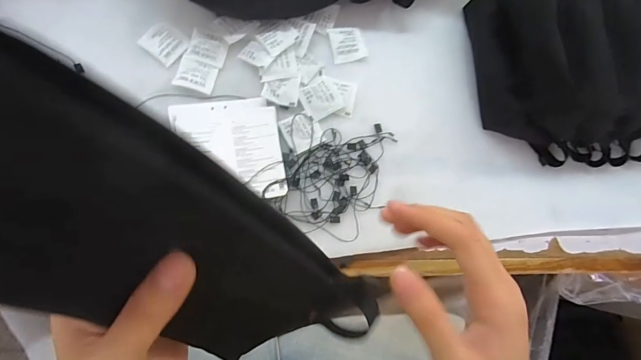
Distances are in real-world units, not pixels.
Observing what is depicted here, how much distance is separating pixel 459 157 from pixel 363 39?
0.173 m

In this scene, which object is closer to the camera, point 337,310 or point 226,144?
point 337,310

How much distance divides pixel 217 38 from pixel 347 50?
142 millimetres

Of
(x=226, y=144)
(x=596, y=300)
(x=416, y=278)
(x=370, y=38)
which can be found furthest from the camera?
(x=596, y=300)

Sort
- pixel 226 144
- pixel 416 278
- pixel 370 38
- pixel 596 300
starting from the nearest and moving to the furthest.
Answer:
1. pixel 416 278
2. pixel 226 144
3. pixel 370 38
4. pixel 596 300

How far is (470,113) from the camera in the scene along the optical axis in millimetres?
433

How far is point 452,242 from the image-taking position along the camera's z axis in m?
0.203

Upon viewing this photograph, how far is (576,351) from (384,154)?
0.918 meters

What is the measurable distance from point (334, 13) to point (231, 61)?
131 mm

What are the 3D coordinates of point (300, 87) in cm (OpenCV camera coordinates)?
(-2.1, -9.9, 39.7)

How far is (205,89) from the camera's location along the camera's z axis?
387 mm

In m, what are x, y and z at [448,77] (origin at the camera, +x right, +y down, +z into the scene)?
(0.151, -0.121, 0.438)

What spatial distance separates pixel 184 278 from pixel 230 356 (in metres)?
0.086

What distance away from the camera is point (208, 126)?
38.0 cm

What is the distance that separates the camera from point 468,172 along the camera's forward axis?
0.421m

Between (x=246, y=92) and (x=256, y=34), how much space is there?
0.210ft

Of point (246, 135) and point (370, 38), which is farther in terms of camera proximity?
point (370, 38)

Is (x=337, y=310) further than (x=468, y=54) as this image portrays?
No

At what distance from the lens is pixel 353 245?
0.382 meters

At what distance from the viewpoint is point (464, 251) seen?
7.87 inches

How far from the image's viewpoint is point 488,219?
421mm

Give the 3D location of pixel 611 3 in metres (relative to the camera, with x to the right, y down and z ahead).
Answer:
(0.309, -0.187, 0.394)

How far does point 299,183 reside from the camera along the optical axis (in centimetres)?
38.4
